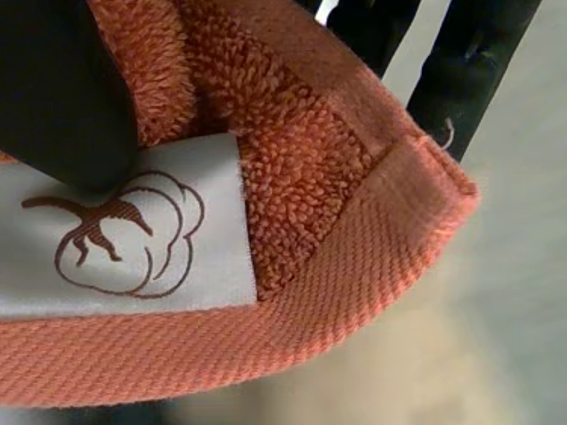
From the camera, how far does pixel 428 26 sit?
1.936 ft

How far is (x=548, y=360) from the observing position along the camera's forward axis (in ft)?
2.115

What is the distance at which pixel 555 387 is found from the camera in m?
0.650

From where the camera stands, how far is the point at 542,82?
56.5cm

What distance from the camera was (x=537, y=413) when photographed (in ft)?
2.192

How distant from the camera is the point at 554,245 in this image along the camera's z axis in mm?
606

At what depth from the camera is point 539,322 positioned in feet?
2.088

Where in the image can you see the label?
(118, 233)
